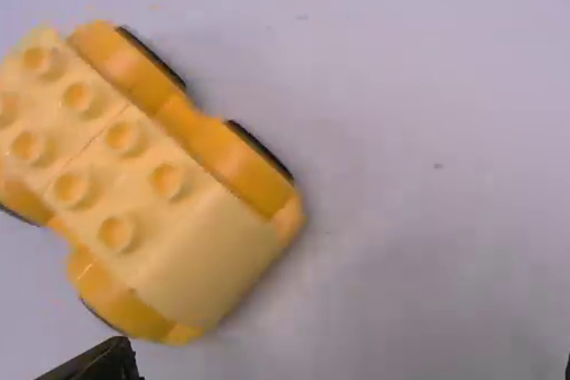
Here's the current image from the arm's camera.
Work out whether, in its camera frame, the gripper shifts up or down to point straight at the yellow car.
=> To be aimed dead at the yellow car, I should move in my camera view up.
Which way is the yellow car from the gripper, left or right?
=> Horizontally, the yellow car is offset from the gripper to the left.
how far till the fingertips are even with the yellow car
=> The remaining forward travel before the fingers are even with the yellow car is 2.4 centimetres.
